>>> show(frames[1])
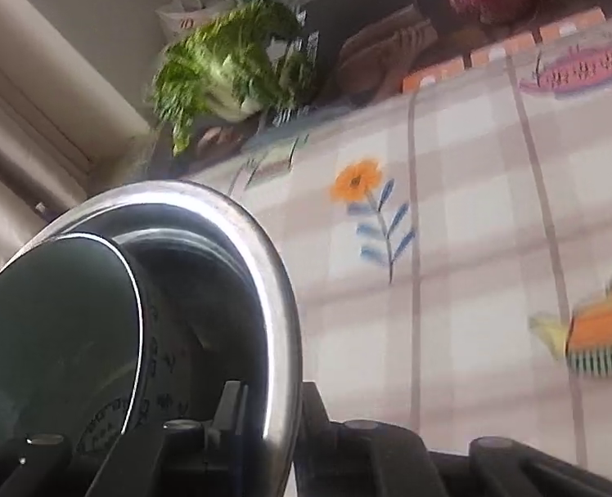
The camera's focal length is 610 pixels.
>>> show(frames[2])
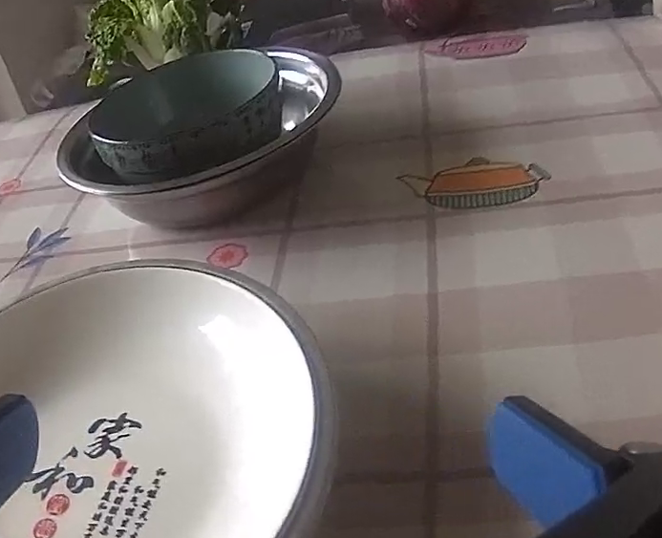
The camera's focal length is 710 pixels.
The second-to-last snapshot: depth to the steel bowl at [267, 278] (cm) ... 12.6
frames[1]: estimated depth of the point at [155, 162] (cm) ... 67.2
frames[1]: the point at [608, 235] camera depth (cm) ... 26.8
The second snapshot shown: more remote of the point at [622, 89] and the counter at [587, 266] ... point at [622, 89]
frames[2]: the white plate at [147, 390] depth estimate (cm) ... 28.6
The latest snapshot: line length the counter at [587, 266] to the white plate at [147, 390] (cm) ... 19.8
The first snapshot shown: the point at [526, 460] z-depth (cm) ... 8.2
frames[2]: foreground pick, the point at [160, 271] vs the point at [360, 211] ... point at [160, 271]
